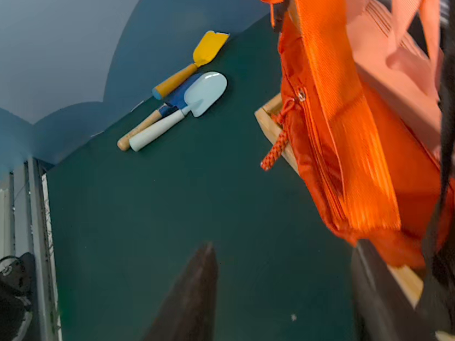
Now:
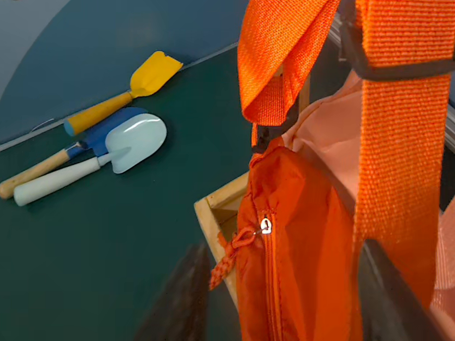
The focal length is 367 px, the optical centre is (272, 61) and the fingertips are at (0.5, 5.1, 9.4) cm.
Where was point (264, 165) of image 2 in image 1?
[289, 52]
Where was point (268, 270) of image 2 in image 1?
[307, 121]
